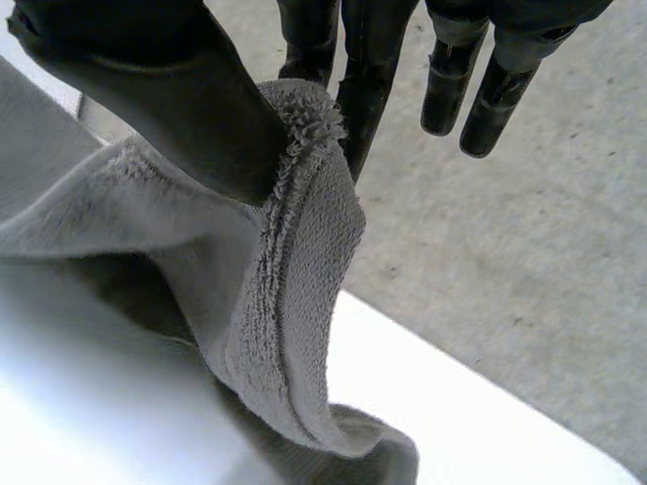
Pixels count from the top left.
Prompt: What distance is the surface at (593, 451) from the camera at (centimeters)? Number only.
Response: 56.6

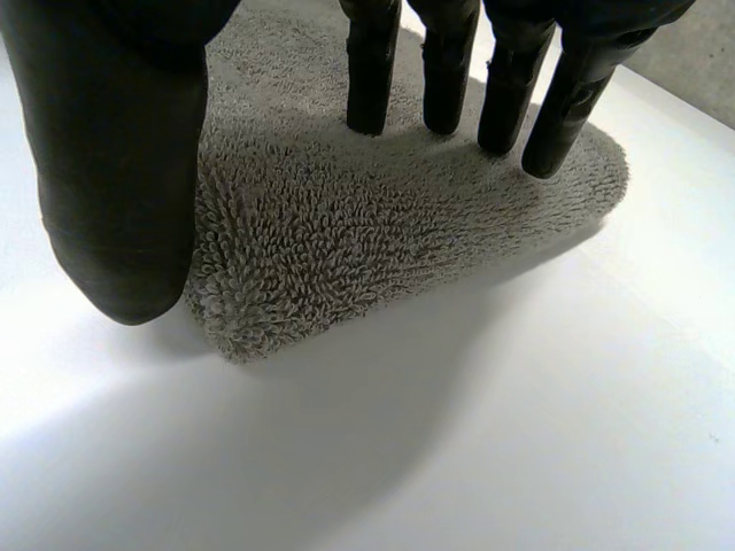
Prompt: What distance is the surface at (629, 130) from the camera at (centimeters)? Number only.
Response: 45.3

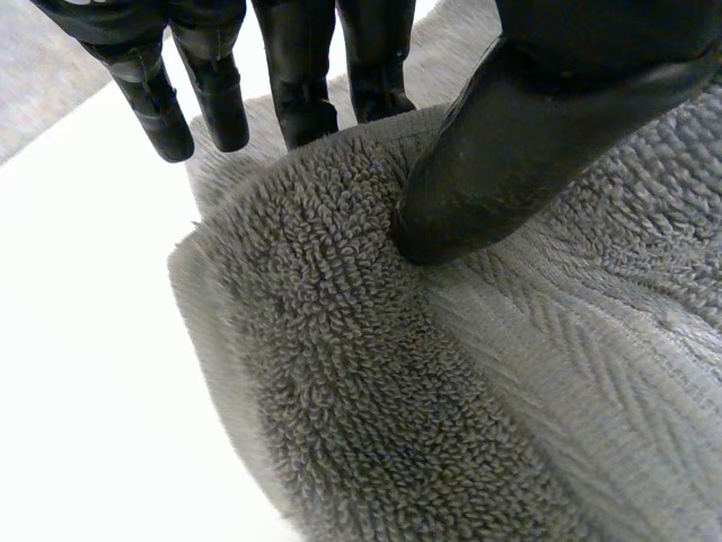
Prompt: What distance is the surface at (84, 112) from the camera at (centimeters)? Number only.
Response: 52.5

